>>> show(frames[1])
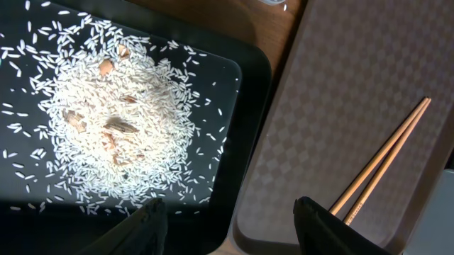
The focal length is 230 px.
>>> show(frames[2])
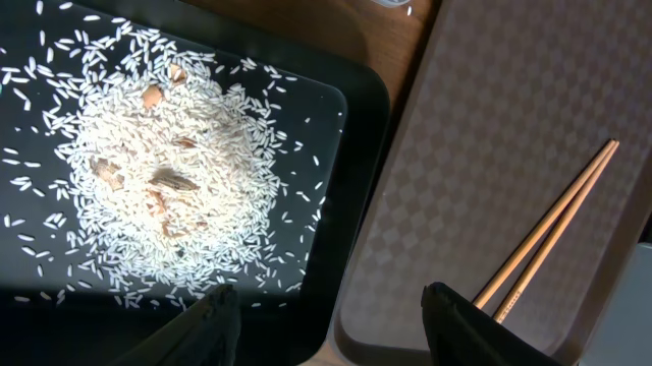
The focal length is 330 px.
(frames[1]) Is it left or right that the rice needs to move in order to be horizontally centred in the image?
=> Right
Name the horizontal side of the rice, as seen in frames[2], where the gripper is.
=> Right
